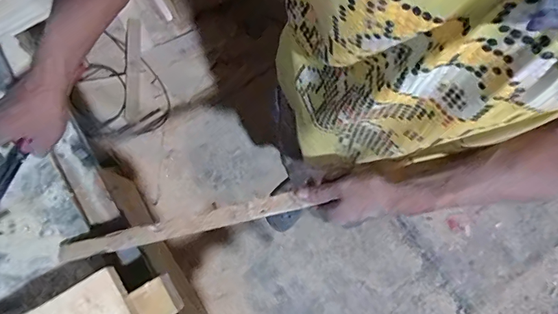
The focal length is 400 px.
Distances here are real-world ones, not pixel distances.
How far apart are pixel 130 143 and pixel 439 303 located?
44.84 inches

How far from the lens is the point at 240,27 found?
56.69 inches

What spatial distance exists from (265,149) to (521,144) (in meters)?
1.060

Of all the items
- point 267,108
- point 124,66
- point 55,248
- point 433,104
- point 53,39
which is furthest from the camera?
point 267,108

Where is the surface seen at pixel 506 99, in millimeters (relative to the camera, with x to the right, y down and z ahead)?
(152, -38, 271)

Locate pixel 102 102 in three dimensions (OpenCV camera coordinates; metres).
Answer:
(-0.546, -0.170, 1.252)

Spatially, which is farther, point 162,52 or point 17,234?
point 162,52

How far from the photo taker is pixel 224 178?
4.593 feet

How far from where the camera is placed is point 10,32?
2.117 ft

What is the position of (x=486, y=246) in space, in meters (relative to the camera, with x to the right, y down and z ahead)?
(0.716, 0.307, 1.391)

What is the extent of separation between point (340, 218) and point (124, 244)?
1.004 ft

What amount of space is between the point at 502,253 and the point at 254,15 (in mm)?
1196

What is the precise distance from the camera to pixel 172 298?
55.3cm

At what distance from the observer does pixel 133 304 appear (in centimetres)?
52.6

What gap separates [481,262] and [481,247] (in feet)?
0.166

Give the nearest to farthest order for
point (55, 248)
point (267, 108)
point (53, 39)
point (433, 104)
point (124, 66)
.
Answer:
point (433, 104)
point (53, 39)
point (55, 248)
point (124, 66)
point (267, 108)

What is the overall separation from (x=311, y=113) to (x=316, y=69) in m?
0.058

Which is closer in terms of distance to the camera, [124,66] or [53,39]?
[53,39]

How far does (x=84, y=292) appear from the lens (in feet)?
1.676

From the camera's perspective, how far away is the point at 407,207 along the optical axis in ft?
1.559

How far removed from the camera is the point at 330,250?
53.67 inches

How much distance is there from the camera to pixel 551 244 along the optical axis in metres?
1.385
